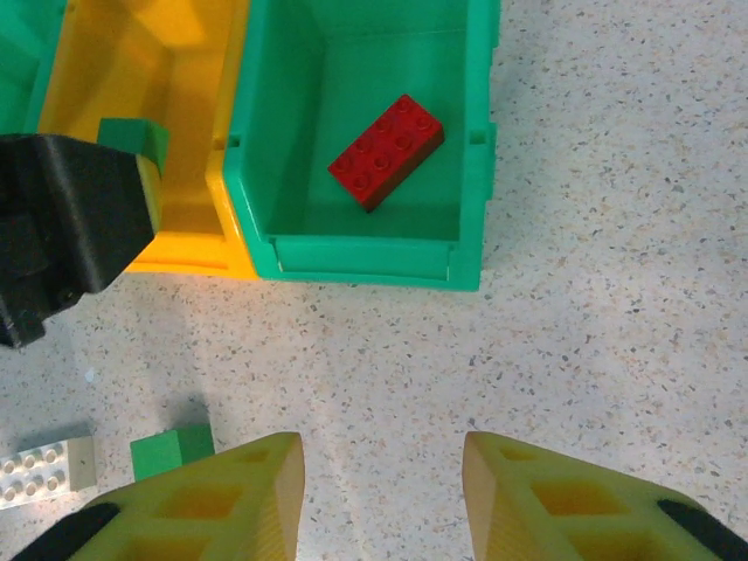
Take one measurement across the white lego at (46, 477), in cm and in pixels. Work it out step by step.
True size ≈ 3.2 cm
Edge pixels: (39, 447), (52, 497)
Size in the image = sqrt((52 - 39)^2 + (497 - 447)^2) = 52 px
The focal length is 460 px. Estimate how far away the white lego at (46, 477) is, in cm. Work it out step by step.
Depth = focal length * true size / size in the image = 460 * 3.2 / 52 = 28.3 cm
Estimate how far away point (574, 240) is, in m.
0.248
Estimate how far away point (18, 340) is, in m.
0.144
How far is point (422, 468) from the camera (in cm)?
24.6
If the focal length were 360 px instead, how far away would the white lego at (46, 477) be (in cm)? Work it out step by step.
Depth = focal length * true size / size in the image = 360 * 3.2 / 52 = 22.2 cm
